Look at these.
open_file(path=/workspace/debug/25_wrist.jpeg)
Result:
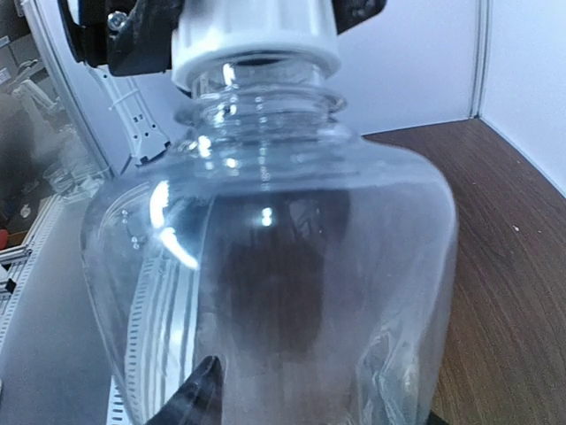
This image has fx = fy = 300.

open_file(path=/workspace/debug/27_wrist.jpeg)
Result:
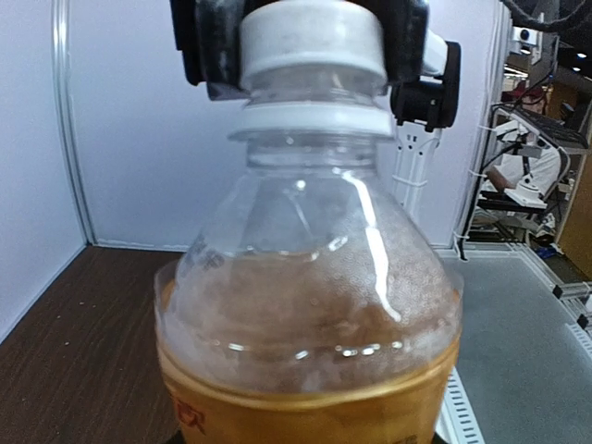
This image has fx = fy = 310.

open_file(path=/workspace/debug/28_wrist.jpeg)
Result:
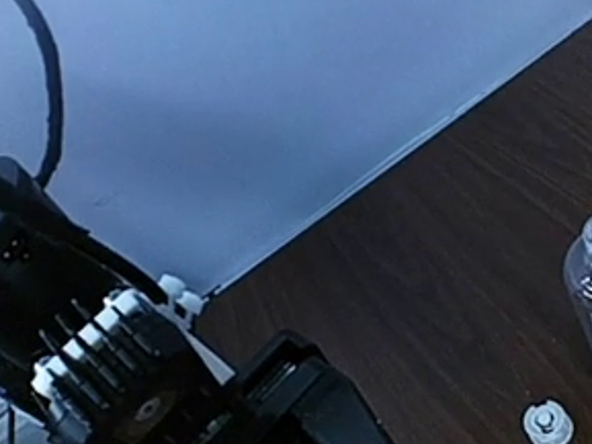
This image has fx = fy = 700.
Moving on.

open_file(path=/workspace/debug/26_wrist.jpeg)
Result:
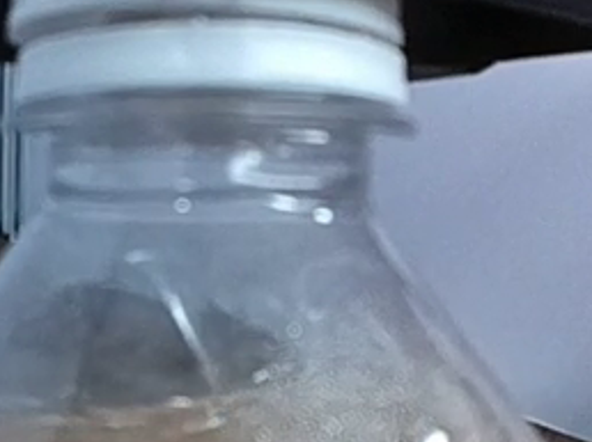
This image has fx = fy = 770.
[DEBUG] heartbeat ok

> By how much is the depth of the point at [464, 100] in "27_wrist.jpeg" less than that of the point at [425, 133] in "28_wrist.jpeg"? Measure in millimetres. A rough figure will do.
190mm
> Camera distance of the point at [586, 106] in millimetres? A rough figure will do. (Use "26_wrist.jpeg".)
631mm
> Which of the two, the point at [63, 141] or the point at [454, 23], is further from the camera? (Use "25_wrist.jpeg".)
The point at [63, 141]
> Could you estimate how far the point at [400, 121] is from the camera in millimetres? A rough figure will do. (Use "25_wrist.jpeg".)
707mm
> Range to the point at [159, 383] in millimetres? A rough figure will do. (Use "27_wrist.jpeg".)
393mm
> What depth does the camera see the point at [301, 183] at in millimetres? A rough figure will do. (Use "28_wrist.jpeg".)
800mm
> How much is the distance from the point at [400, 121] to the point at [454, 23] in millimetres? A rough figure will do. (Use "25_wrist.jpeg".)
297mm
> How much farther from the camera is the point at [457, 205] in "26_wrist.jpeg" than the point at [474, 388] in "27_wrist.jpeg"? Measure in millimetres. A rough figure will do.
291mm
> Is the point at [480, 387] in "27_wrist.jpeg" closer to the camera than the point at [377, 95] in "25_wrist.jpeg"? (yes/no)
Yes
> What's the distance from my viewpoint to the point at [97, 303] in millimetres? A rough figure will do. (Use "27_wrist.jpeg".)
527mm
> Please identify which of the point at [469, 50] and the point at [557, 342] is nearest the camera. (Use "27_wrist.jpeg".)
The point at [557, 342]
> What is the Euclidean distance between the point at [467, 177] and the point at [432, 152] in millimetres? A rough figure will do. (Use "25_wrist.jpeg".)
100mm
